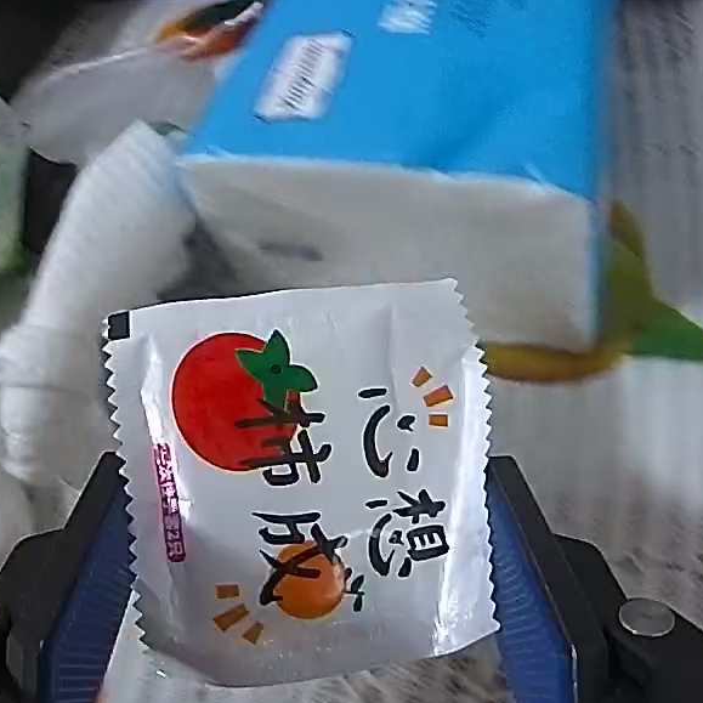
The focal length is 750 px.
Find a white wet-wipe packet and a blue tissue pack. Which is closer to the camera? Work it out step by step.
White wet-wipe packet: at (302, 443), depth: about 11.1 cm
Blue tissue pack: at (410, 120), depth: about 14.4 cm
Compare the depths: 11.1 < 14.4
Answer: white wet-wipe packet
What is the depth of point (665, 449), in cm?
14.7
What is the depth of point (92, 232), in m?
0.145
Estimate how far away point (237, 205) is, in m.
0.162
